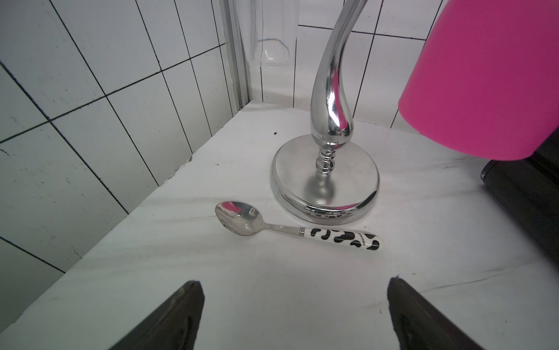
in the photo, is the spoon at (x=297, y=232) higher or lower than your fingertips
Higher.
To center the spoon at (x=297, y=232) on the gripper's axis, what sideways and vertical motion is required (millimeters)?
Right: 12 mm, down: 66 mm.
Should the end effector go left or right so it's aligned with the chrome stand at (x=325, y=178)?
Right.
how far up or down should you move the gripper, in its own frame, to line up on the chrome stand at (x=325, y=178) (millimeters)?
Down: 36 mm.
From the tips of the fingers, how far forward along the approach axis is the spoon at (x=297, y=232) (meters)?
About 0.109 m.
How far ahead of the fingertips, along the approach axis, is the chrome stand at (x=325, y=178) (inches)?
About 6.8 in.
